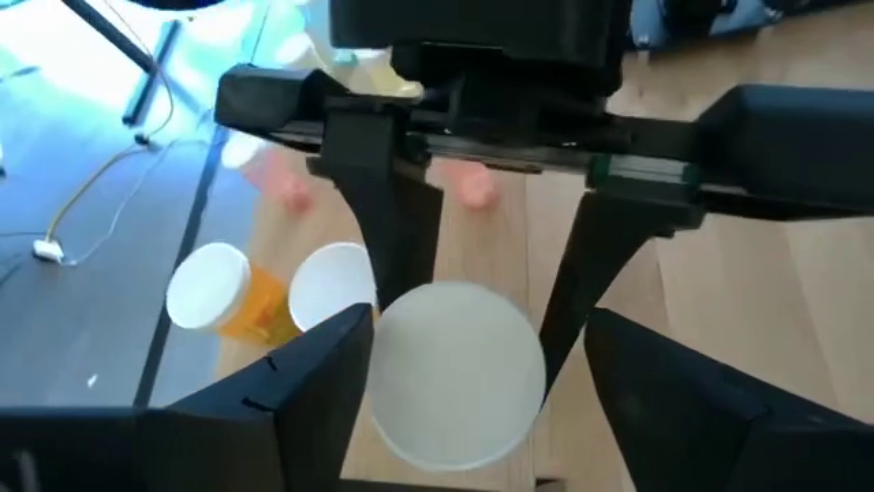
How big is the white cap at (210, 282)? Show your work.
True span ≈ 4.7 cm
Edges: (181, 327), (234, 248)
Apparent span = √((234 − 181)² + (327 − 248)²) = 95 px
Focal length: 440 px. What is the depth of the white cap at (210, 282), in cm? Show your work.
Depth = focal length × true span / apparent span = 440 × 4.7 / 95 = 21.8 cm
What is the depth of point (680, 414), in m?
0.07
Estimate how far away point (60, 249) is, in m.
2.00
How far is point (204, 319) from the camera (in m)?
0.22
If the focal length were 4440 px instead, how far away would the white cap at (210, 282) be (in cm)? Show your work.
Depth = focal length × true span / apparent span = 4440 × 4.7 / 95 = 219.7 cm
